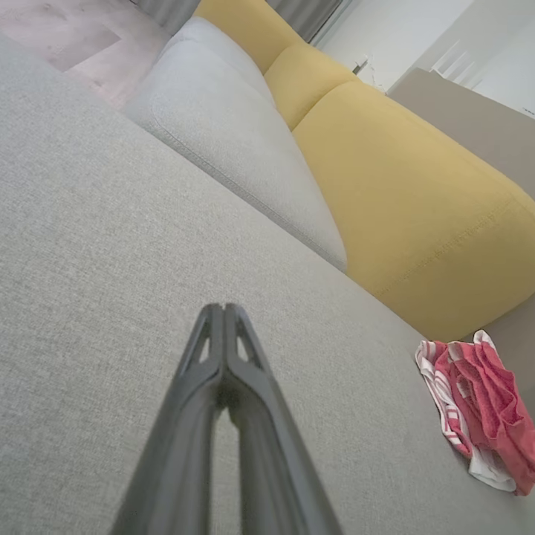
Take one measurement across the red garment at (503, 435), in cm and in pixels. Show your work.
True size ≈ 19.4 cm
Opposite edges: (463, 342), (529, 492)
Size in pixels = √((529 - 463)² + (492 - 342)²) = 164 px
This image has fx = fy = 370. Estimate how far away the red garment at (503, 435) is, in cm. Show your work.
Distance = focal length × true size / size in pixels = 370 × 19.4 / 164 = 43.8 cm
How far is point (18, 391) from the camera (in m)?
0.166
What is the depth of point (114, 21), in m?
2.168
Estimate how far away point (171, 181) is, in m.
0.379
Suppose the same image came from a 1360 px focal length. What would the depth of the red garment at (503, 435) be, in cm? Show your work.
Distance = focal length × true size / size in pixels = 1360 × 19.4 / 164 = 160.9 cm
